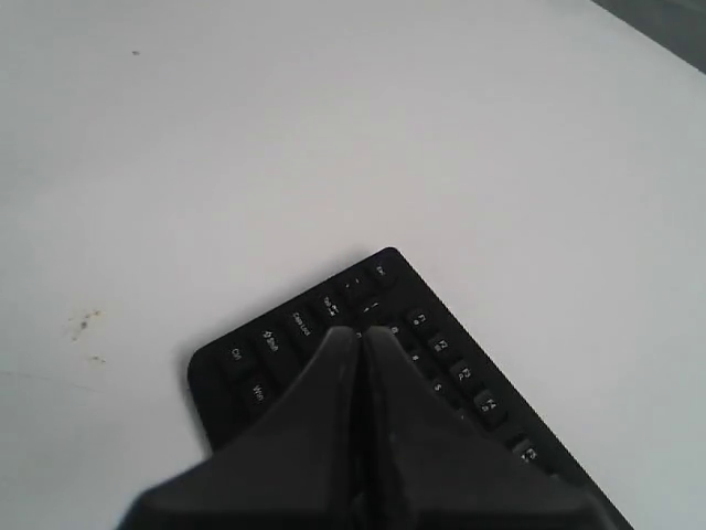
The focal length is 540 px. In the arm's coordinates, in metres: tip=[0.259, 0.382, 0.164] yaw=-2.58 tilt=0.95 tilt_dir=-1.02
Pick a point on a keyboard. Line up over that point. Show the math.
Keyboard: pixel (265, 346)
Where the gripper would land: (338, 512)
Gap right in the image ≈ -0.042 m
Gap up in the image ≈ 0.078 m
Image right, in the arm's axes = (cos(yaw), sin(yaw)) = (cos(-2.58), sin(-2.58)) = (-0.846, -0.533)
Image up, in the arm's axes = (-sin(yaw), cos(yaw)) = (0.533, -0.846)
Move = gap right × image right + gap up × image up = -0.042 × (-0.846, -0.533) + 0.078 × (0.533, -0.846) = (0.077, -0.044) m
Goal = tip + move = (0.259, 0.382) + (0.077, -0.044) = (0.336, 0.338) m
Distance to move = √(0.077² + (-0.044)²) = 0.089 m
Lined up before moving (within 0.02 m)? 0.089 ≥ 0.02, so no
